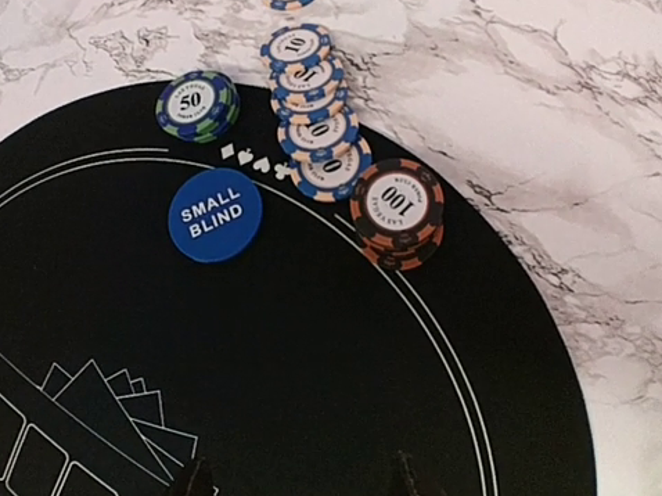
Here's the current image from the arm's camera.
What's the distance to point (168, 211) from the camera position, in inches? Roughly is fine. 9 in
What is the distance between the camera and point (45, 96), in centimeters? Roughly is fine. 28 cm
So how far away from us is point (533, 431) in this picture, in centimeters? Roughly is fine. 18 cm
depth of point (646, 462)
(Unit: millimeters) 172 mm
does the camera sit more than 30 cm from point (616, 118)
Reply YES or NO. NO
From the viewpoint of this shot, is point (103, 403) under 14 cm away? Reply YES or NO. NO
